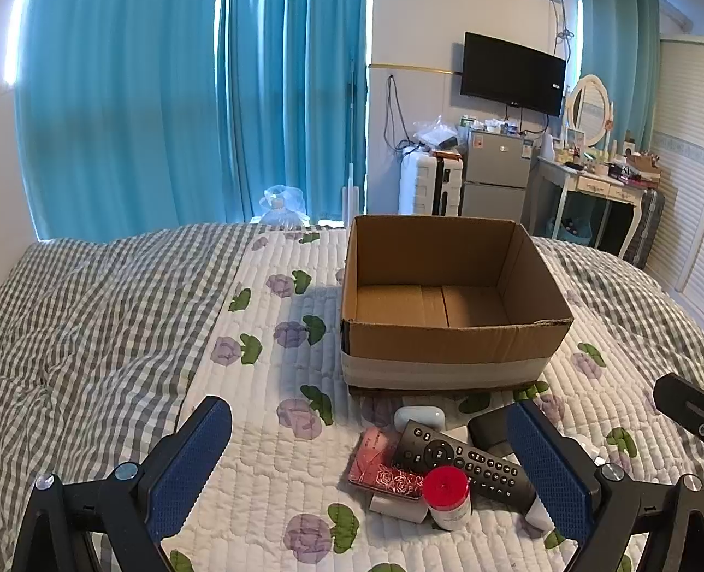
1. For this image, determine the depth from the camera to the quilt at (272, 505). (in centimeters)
22.7 cm, roughly.
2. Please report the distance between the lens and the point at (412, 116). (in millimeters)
It's roughly 1874 mm from the lens.
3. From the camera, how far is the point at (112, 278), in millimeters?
468 mm or so.
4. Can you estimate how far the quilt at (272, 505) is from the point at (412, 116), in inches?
Best guess: 82.8 in.
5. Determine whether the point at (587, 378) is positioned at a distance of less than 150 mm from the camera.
no
